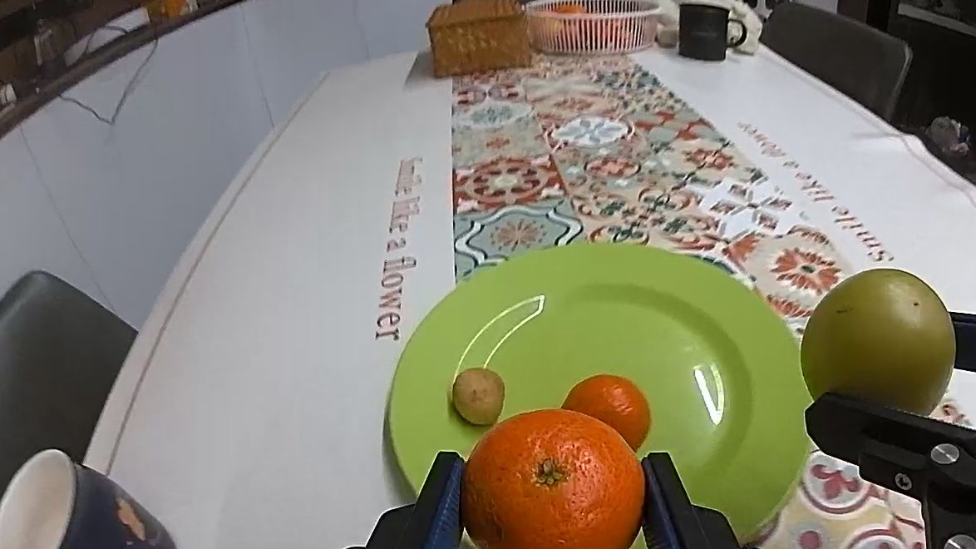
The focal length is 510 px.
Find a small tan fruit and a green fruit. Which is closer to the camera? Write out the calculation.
Small tan fruit: pixel (478, 396), depth ≈ 24.4 cm
Green fruit: pixel (878, 343), depth ≈ 11.2 cm
Comparison: 11.2 < 24.4
Closer to the camera: green fruit
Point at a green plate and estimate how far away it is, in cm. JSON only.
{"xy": [641, 319], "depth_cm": 30.3}
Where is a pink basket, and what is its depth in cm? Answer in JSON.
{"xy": [591, 20], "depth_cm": 71.3}
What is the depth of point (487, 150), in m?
0.506
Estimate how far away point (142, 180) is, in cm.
85.7
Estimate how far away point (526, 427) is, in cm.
10.4
